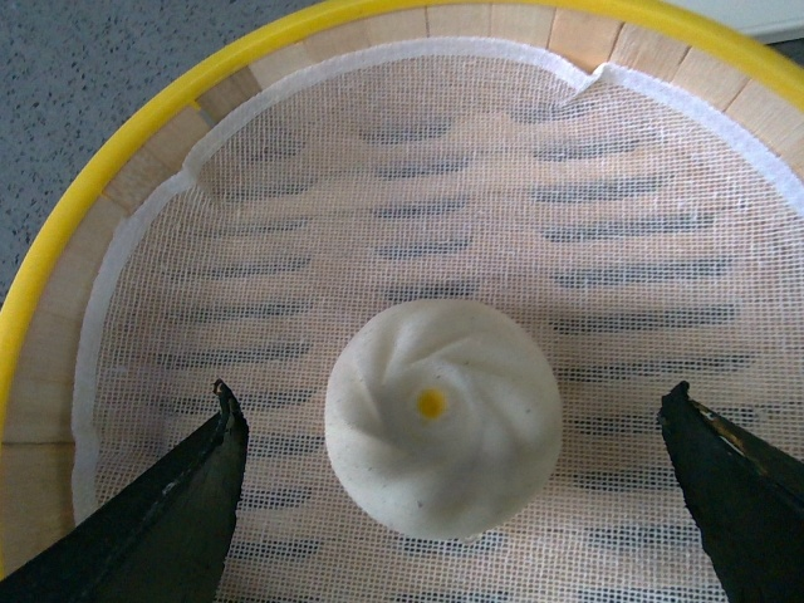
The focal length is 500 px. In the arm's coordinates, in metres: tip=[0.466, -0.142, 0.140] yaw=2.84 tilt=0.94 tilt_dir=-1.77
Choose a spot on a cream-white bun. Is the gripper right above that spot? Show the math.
Cream-white bun: pixel (440, 415)
Where the gripper would land: (445, 414)
Gap right in the picture: about -0.001 m
Gap up in the picture: about 0.000 m
Picture right, in the arm's axes = (cos(yaw), sin(yaw)) = (cos(2.84), sin(2.84)) = (-0.955, 0.297)
Picture up, in the arm's axes = (-sin(yaw), cos(yaw)) = (-0.297, -0.955)
Move = gap right * picture right + gap up * picture up = -0.001 * (-0.955, 0.297) + 0.000 * (-0.297, -0.955) = (0.001, 0.000) m
New position = tip + move = (0.466, -0.142) + (0.001, 0.000) = (0.467, -0.142) m
Length of the move = sqrt(0.001^2 + 0.000^2) = 0.001 m
Lined up (within 0.02 m)? 0.001 < 0.02, so yes
